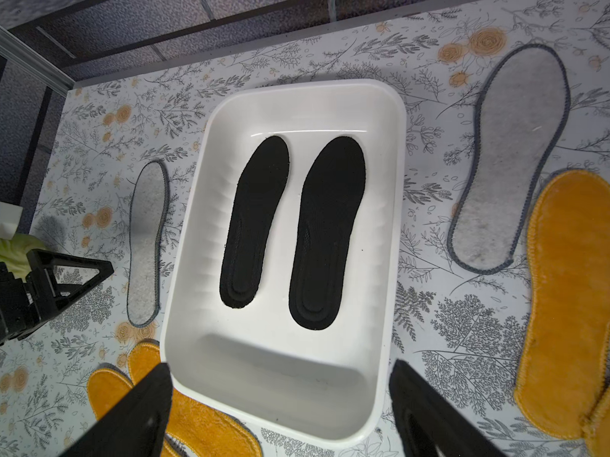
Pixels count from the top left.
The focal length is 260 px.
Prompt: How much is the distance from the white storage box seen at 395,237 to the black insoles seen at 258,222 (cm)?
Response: roughly 17.8 cm

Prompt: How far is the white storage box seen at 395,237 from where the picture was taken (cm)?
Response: 24.3 cm, roughly.

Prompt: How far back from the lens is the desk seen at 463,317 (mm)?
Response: Depth: 272 mm.

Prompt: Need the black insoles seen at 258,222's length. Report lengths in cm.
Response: Best guess, 23.3 cm.

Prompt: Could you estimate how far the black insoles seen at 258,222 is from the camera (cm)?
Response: Looks like 35.5 cm.

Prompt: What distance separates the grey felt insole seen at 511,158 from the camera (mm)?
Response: It's roughly 285 mm from the lens.

